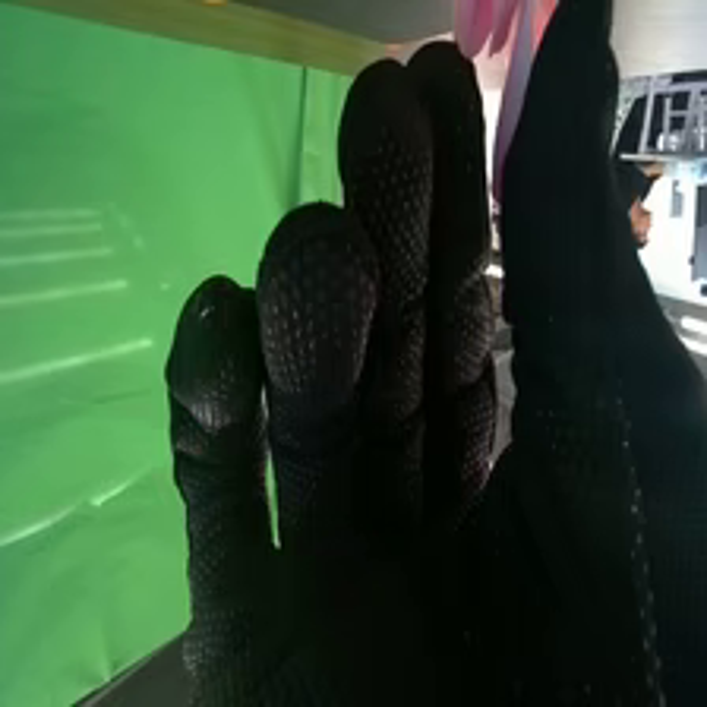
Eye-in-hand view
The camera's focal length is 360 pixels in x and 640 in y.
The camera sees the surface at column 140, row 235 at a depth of 99.0 centimeters.
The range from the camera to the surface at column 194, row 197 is 105.6 centimeters.
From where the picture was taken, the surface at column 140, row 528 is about 115.9 centimeters away.
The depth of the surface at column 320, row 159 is 130.0 centimeters.
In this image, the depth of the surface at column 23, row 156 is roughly 81.5 centimeters.
